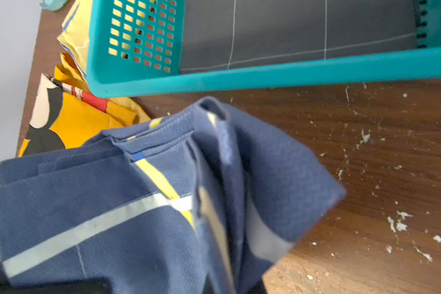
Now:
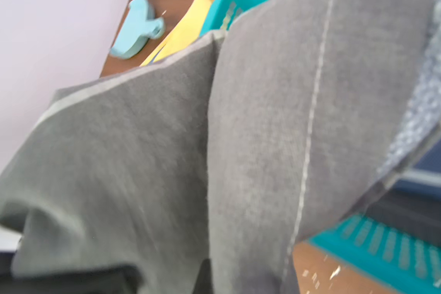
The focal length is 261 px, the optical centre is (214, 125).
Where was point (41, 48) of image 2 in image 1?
out of view
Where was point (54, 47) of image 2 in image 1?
out of view
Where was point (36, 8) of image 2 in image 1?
out of view
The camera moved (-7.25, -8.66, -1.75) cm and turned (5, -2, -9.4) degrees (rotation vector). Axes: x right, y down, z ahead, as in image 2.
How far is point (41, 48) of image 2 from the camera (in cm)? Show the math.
Same point in image 1: out of view, so can't triangulate
Depth by eye: about 55.9 cm
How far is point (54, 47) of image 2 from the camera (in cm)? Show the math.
Same point in image 1: out of view, so can't triangulate
Depth by eye: about 57.7 cm
